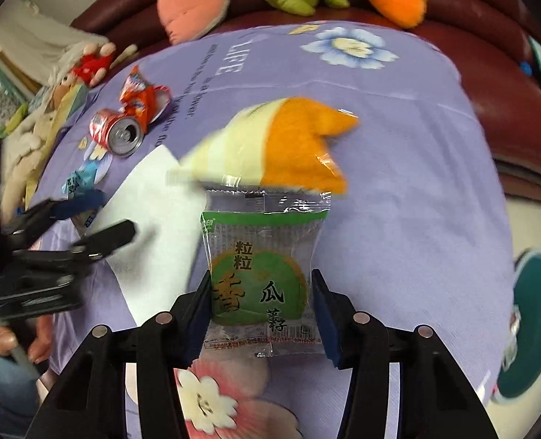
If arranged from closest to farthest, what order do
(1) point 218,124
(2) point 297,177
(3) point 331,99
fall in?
(2) point 297,177 < (3) point 331,99 < (1) point 218,124

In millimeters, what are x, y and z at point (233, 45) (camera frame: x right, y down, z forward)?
(-61, -300, 299)

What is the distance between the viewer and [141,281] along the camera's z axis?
0.585ft

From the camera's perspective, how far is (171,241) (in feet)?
0.58

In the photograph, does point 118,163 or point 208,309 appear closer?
point 208,309

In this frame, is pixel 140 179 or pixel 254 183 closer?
pixel 254 183

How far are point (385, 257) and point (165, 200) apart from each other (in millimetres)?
183

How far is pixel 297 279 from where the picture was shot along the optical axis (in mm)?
104

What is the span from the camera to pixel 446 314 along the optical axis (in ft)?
0.39

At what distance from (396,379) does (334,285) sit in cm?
8.9

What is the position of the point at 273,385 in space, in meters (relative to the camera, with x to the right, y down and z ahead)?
(0.003, 0.118, 0.128)

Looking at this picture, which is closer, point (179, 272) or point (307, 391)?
point (307, 391)

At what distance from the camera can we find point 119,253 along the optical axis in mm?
195

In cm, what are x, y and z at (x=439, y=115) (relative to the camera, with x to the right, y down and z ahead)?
(18.3, -11.1, 17.2)

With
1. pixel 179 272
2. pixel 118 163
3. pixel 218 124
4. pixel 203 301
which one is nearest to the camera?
pixel 203 301

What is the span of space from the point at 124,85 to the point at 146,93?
0.04 metres

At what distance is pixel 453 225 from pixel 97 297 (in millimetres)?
352

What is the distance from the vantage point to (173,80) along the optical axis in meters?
0.30

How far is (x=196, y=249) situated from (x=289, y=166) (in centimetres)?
10.8

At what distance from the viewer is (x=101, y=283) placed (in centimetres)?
18.9

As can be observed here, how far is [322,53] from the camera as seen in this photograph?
24.1cm

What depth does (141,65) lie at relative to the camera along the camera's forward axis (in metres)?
0.36

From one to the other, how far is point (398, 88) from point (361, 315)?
249 millimetres
